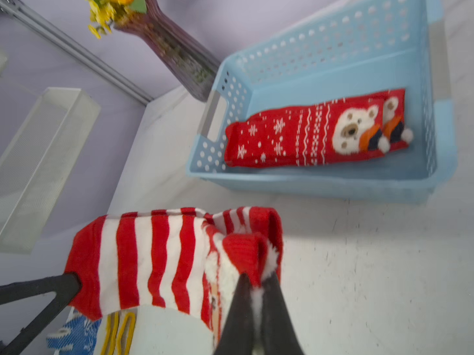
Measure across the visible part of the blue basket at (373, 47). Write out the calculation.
Physical span ≈ 29.8 cm
Opposite edges: (205, 107), (450, 87)
Span in the image = sqrt((450 - 205)^2 + (107 - 87)^2) = 246 px
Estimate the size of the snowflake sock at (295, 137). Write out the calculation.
Physical span ≈ 22.5 cm
Opposite edges: (225, 149), (382, 124)
Span in the image = sqrt((382 - 225)^2 + (149 - 124)^2) = 159 px
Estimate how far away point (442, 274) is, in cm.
19.0
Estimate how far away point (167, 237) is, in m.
0.199
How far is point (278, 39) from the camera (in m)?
0.327
